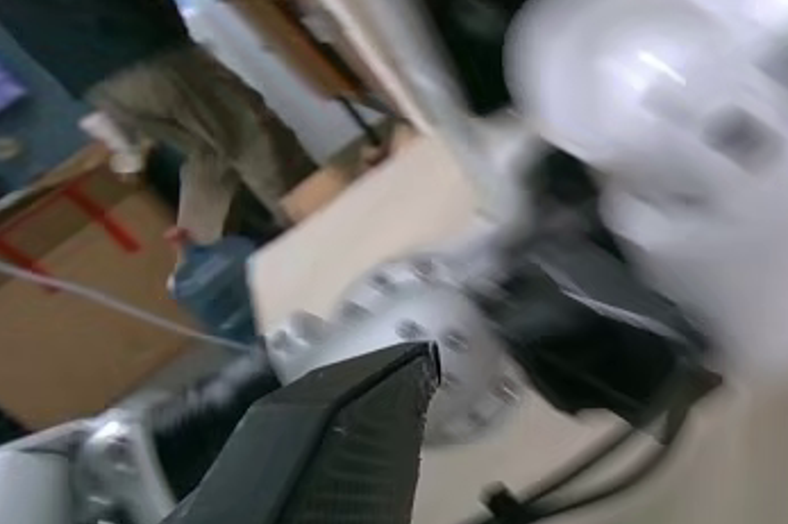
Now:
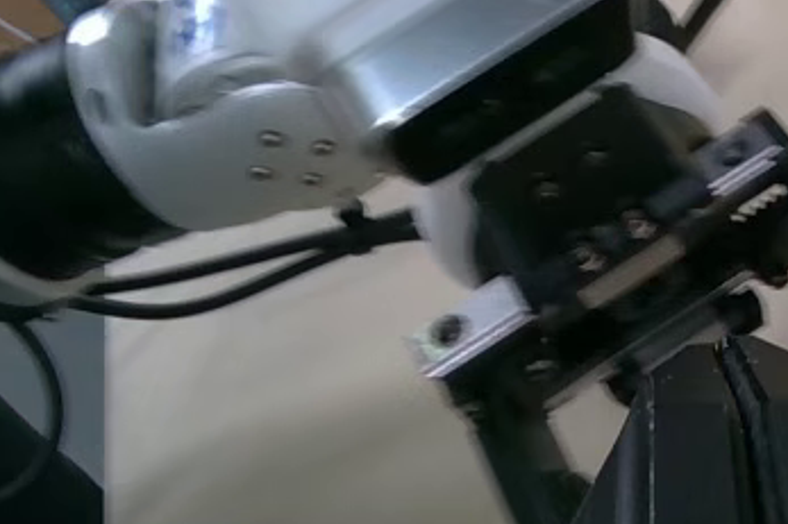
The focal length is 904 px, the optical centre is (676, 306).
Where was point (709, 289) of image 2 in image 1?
out of view
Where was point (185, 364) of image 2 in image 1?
hidden
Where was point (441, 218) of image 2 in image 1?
moved
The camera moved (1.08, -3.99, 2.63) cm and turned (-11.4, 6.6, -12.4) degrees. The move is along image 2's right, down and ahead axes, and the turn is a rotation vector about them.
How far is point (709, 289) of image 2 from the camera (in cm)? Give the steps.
Match in image 1: out of view, so can't triangulate
Depth ≈ 16.5 cm
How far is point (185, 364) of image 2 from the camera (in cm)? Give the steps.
Match in image 1: hidden, so can't triangulate
Depth ≈ 31.0 cm
